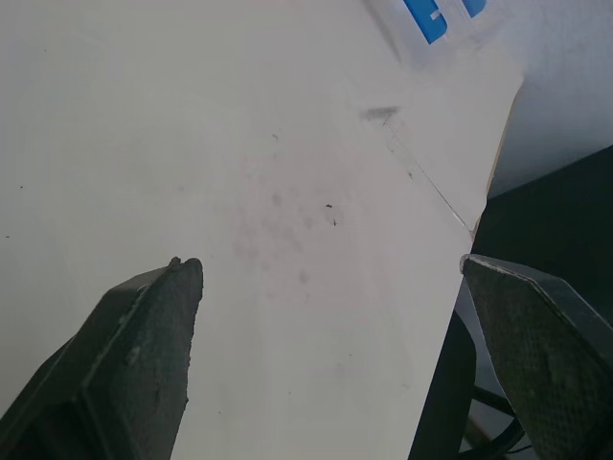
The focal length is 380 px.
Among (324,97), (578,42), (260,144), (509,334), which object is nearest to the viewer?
(509,334)

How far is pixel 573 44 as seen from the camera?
21.98 inches

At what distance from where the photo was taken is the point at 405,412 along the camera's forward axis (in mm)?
224

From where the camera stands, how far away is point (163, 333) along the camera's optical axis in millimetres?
74

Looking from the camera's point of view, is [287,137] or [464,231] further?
[464,231]

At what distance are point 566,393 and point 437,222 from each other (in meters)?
0.270

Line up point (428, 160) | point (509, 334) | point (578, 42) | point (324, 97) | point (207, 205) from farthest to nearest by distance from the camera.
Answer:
1. point (578, 42)
2. point (428, 160)
3. point (324, 97)
4. point (207, 205)
5. point (509, 334)

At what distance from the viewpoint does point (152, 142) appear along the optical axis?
180 millimetres

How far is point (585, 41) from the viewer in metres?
0.551

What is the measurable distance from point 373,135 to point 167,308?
258 millimetres

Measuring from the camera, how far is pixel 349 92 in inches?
11.85

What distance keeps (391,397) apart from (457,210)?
0.198 m

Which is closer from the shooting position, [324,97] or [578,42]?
[324,97]

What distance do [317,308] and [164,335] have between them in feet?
0.468

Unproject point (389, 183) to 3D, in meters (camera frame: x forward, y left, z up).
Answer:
(0.296, -0.064, 0.038)

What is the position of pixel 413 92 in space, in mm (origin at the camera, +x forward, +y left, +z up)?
(369, -103, 137)

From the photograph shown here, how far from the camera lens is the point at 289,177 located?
0.231 meters

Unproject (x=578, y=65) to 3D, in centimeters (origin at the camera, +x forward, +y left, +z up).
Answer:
(57.5, -41.6, 25.5)

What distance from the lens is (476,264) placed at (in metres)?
0.095

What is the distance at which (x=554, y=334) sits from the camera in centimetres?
6.6

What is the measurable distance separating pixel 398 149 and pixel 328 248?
0.450 ft

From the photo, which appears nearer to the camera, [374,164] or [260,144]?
[260,144]
